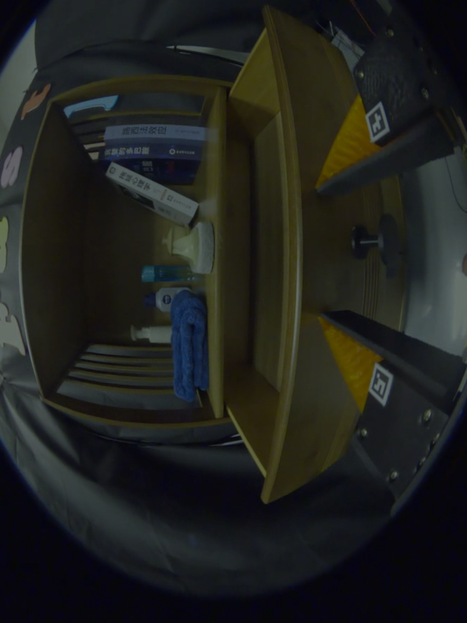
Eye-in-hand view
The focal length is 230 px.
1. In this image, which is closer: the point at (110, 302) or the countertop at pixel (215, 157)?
countertop at pixel (215, 157)
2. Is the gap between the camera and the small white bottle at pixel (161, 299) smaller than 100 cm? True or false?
true
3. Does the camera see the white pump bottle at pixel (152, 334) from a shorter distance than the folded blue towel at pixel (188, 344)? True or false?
false
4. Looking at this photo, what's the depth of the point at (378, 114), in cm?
4.5
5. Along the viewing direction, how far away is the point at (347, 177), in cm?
9.2
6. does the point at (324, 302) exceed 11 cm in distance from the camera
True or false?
true
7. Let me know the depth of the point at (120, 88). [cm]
18.9
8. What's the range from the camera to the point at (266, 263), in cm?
39.3
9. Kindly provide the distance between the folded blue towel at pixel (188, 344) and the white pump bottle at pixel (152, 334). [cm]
25.3
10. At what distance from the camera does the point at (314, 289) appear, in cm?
14.0
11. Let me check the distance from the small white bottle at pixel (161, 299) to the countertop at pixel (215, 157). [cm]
37.1
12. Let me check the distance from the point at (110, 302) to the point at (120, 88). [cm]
52.9
